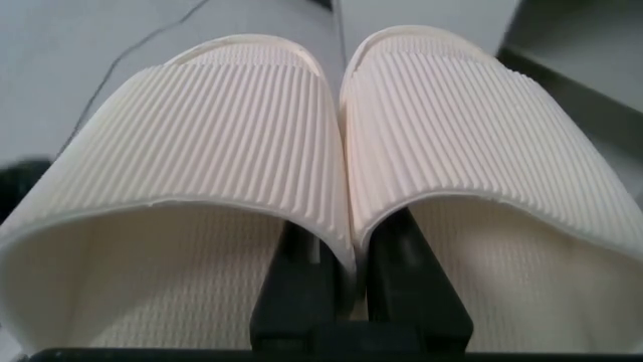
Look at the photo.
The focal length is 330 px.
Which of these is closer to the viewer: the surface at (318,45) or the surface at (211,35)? Closer: the surface at (318,45)
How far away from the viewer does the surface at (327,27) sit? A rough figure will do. About 743 mm.
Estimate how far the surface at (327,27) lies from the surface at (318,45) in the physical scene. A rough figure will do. I'd say 53 mm.
